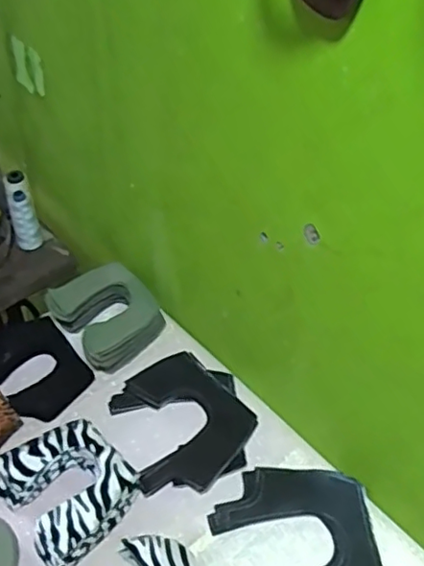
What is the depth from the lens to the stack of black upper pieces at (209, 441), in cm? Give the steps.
Edge pixels: (234, 392), (141, 490)
Physical span across the line of sight: about 18.6 cm
Span in the image = sqrt((234 - 141)^2 + (490 - 392)^2) = 135 px
Focal length: about 610 px
Depth = focal length * physical span / span in the image = 610 * 18.6 / 135 = 84.0 cm
